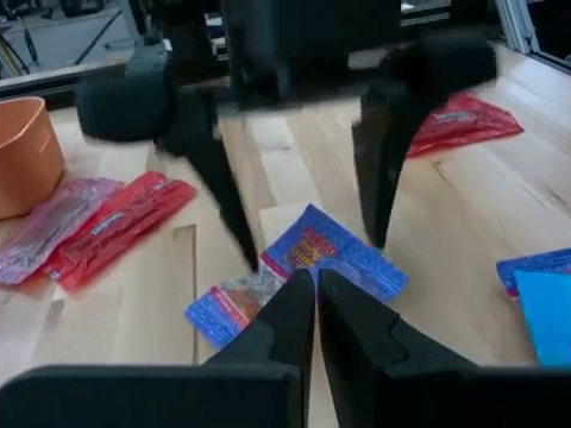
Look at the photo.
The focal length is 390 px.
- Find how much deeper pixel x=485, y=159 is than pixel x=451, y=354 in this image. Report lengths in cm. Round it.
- Around 22 cm deeper.
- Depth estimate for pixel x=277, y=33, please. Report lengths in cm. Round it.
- It's 13 cm away.
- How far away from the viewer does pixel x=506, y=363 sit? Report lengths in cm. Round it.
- Roughly 16 cm.
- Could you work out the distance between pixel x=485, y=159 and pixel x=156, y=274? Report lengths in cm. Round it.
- About 24 cm, straight-line.
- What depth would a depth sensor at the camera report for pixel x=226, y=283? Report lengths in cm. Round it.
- The depth is 21 cm.
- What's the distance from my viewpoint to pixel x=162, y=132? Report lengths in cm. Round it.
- 16 cm or so.
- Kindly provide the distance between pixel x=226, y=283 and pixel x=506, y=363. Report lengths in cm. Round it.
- They're about 14 cm apart.
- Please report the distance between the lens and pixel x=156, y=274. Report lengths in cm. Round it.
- 23 cm from the camera.
